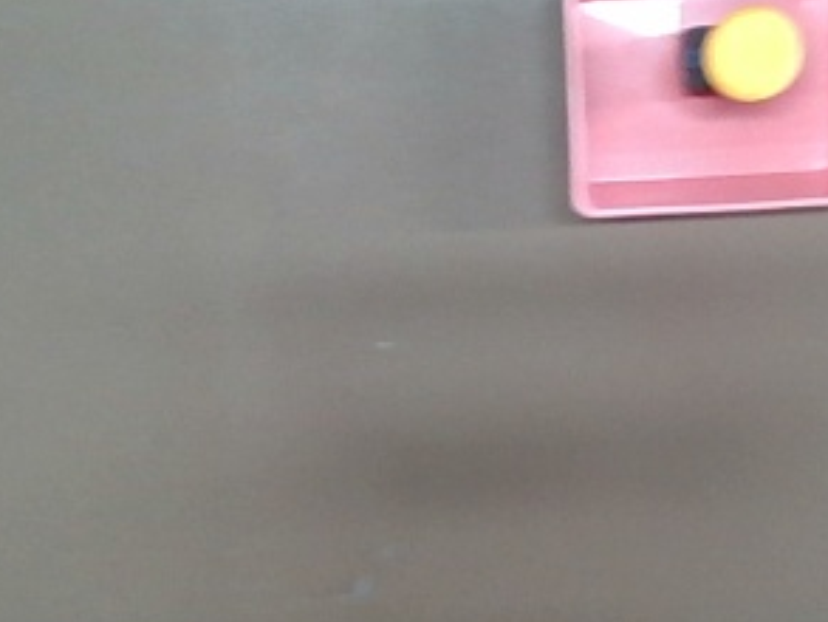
Prompt: Someone mistakenly called the bigger of these two the smaller one. Which did they call smaller, the pink box near (657, 151) or the yellow button near (750, 60)?
a: the pink box
b: the yellow button
Response: a

Prompt: Is a small cleared corner of the counter enough for the pink box near (657, 151) if it's enough for the yellow button near (750, 60)?
a: yes
b: no
Response: b

Prompt: Would swinging the camera left bring the pink box near (657, 151) closer to the middle of the image?
a: no
b: yes
Response: a

Prompt: Cutting the print down the middle and keeping only the right piece, would you still have most of the yellow button near (750, 60)?
a: no
b: yes
Response: b

